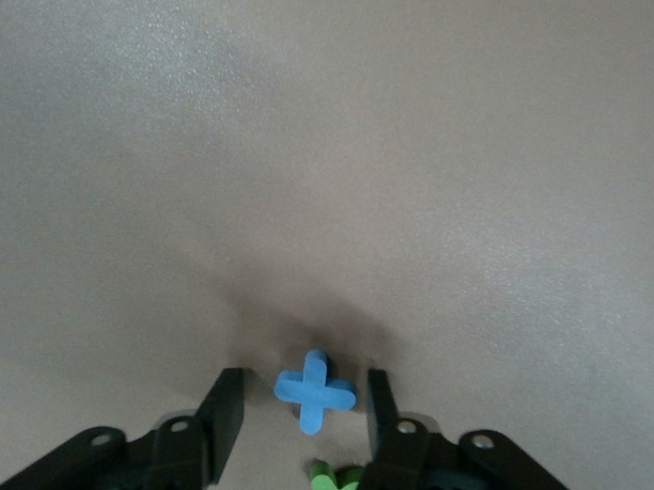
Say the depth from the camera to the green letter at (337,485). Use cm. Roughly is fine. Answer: 16 centimetres.
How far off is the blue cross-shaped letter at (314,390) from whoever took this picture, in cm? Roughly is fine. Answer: 15 centimetres.
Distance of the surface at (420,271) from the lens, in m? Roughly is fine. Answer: 0.15 metres.
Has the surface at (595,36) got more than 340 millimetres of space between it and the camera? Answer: No.
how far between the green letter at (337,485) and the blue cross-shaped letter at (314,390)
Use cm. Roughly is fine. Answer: 4 centimetres.
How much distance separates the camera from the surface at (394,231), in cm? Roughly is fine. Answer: 15 centimetres.
